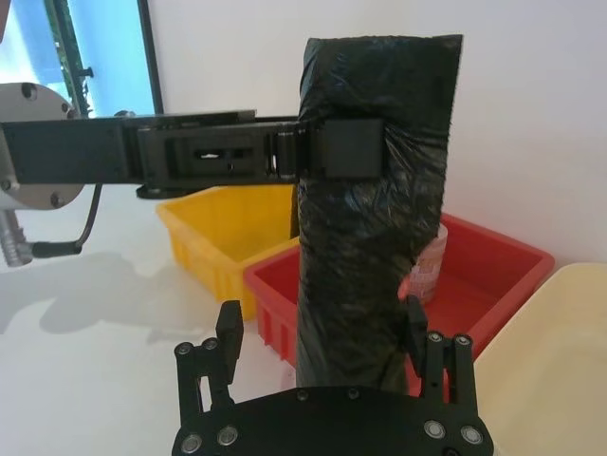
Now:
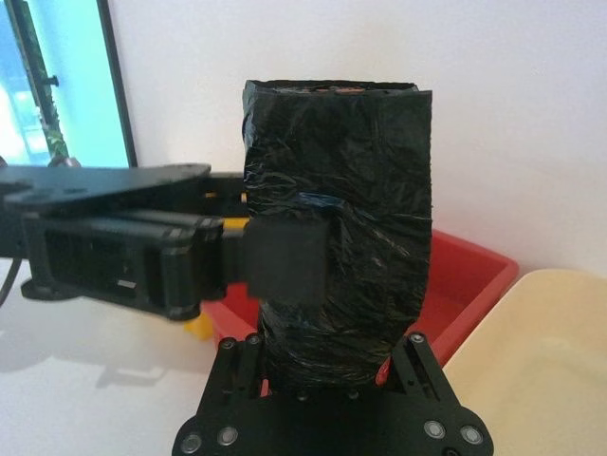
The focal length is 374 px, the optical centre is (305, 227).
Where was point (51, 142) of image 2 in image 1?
hidden
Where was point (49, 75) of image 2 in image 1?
[85, 67]
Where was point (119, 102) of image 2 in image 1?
[154, 93]
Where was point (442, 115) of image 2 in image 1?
[482, 110]
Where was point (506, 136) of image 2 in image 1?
[547, 131]
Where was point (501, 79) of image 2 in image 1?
[544, 75]
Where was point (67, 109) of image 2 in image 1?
[100, 99]
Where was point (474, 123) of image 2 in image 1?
[515, 119]
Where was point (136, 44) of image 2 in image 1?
[173, 37]
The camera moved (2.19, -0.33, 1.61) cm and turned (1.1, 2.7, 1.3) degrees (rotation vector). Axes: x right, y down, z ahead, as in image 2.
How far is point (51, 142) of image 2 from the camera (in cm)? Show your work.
Same point in image 1: hidden, so can't triangulate
Estimated depth ≈ 154.8 cm
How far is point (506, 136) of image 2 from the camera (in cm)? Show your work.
Same point in image 1: (547, 131)
Lens distortion: small
Without the rotation = (547, 131) rotated by (-1.1, -2.7, -1.3) degrees = (520, 136)
Shift in x = 520 − 506 = 14 px
Pixels from centre = 520 − 305 = 215 px
Depth = (focal length × move right − pixels from centre × move ahead) / shift = (374 × 2.19 − 215 × 1.61) / 14 = (819.06 − 346.15) / 14 = 472.91 / 14 = 33.8 cm
